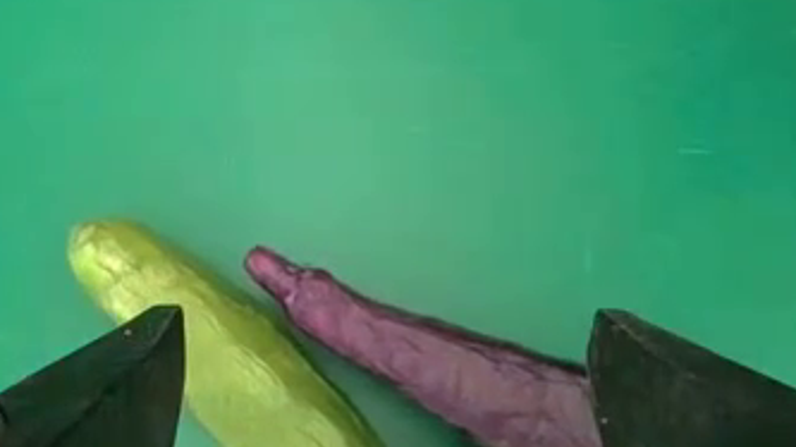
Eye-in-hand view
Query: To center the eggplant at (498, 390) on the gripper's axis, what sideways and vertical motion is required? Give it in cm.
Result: 4.8cm right / 7.2cm down
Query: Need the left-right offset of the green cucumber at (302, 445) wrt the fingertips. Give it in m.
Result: 0.010m left
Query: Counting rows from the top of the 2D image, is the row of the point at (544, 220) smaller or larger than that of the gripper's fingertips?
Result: smaller
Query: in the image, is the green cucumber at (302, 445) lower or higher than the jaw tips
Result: lower
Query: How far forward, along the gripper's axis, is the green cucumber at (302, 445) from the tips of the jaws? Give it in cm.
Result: 9.2cm
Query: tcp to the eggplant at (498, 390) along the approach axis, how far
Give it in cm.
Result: 10.0cm
